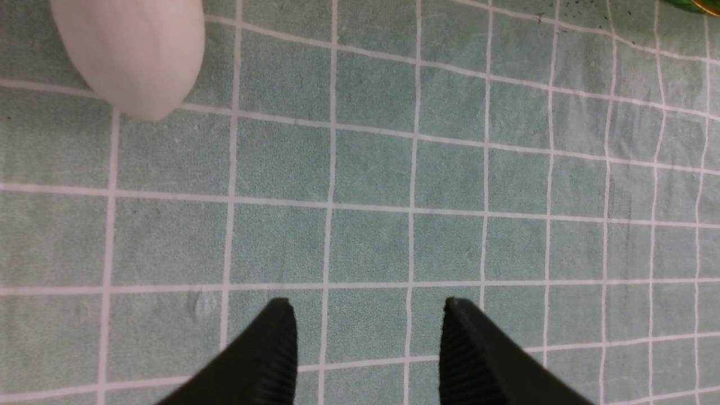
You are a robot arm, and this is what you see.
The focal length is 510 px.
From where the camera sits, does pixel x=680, y=299 lie nearer than pixel x=378, y=273? No
Tell me how far into the scene pixel x=561, y=279 sits, measured from the camera. Reply in plain English. I'd say 31.4 cm.
Distance, pixel x=214, y=26 to pixel x=252, y=223? Reply in plain English. They're about 9.0 cm apart.
how far away is pixel x=252, y=223 from the camera in this shot
Reply in plain English. Estimated at 23.4 cm.
Length of the straight line joining pixel x=378, y=273 and pixel x=14, y=86? Reply in plain English. Roughly 17.6 cm in a straight line.
If you measured straight from pixel x=680, y=299 to pixel x=561, y=279 with a ruler, what would you get? Reply in plain English. Looks like 11.4 cm.
How far is pixel x=273, y=219 from me, looking through this camera? Reply in plain English. The depth is 23.8 cm.
